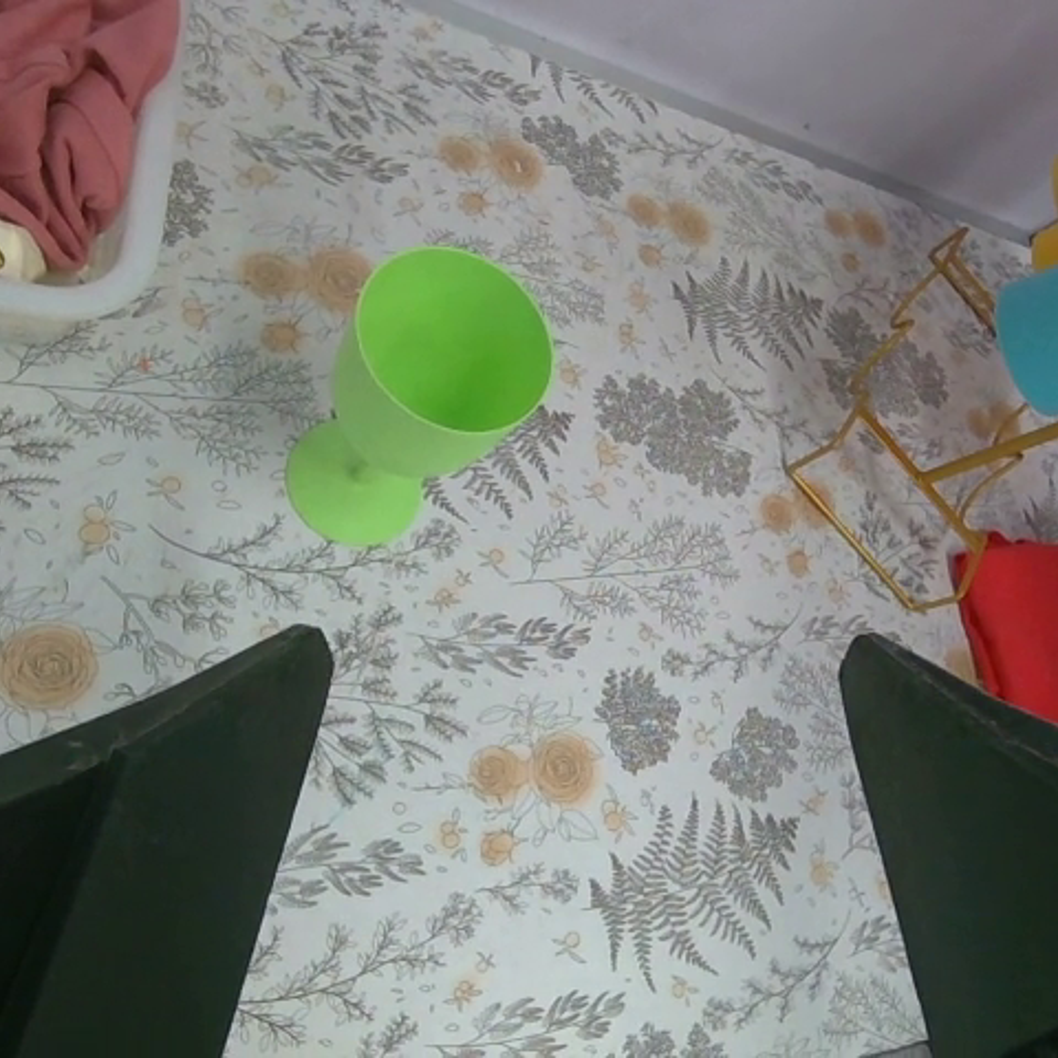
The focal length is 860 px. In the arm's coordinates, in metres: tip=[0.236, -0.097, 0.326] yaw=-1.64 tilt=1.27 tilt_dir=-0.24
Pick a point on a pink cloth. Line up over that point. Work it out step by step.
Pink cloth: at (14, 98)
Where the gripper would land: (269, 778)
Error right in the image ≈ -0.146 m
Error up in the image ≈ 0.243 m
Image right, in the arm's axes = (cos(yaw), sin(yaw)) = (cos(-1.64), sin(-1.64)) = (-0.069, -0.998)
Image up, in the arm's axes = (-sin(yaw), cos(yaw)) = (0.998, -0.069)
Move = error right × image right + error up × image up = -0.146 × (-0.069, -0.998) + 0.243 × (0.998, -0.069) = (0.253, 0.129) m
Target = tip + move = (0.236, -0.097) + (0.253, 0.129) = (0.489, 0.032) m
Length of the move = √(0.253² + 0.129²) = 0.284 m
Lined up to begin with (within 0.02 m)? 0.284 ≥ 0.02, so no
